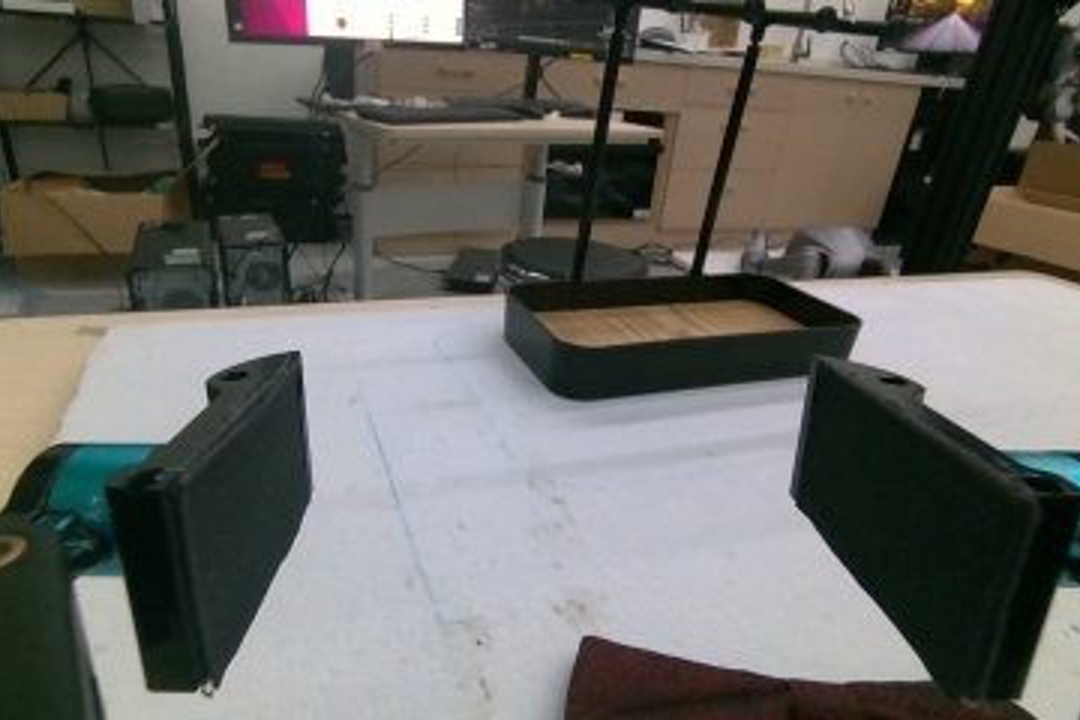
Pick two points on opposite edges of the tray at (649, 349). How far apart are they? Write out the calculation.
Actual span ≈ 20.2 cm
Opposite edges: (508, 343), (859, 328)
Span in the image = √((859 − 508)² + (343 − 328)²) = 351 px
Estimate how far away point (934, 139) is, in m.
3.237
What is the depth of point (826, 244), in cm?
241.1
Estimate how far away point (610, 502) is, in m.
0.258
